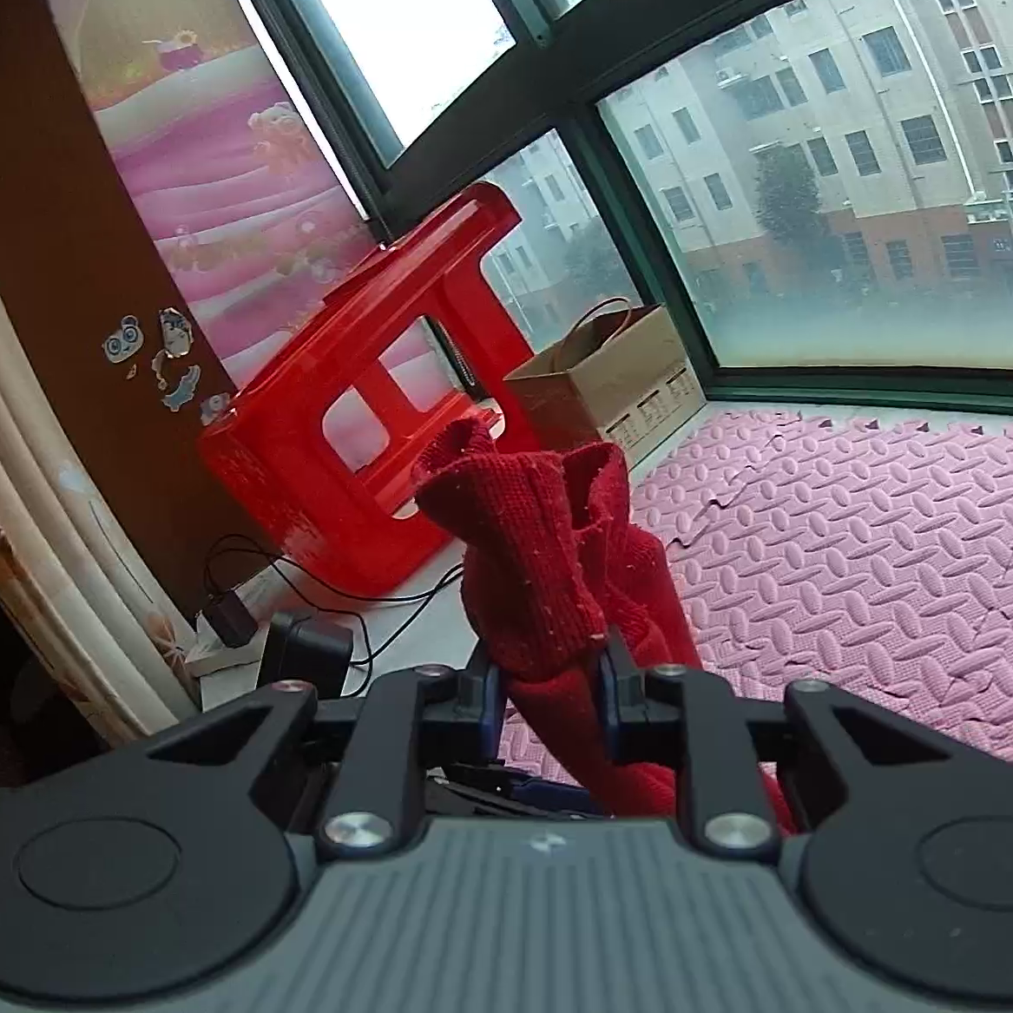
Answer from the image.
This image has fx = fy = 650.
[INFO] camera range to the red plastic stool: 0.70 m
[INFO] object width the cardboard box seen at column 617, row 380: 0.21 m
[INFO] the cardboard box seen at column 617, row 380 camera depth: 0.72 m
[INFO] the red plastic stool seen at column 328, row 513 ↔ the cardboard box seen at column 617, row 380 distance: 0.36 m
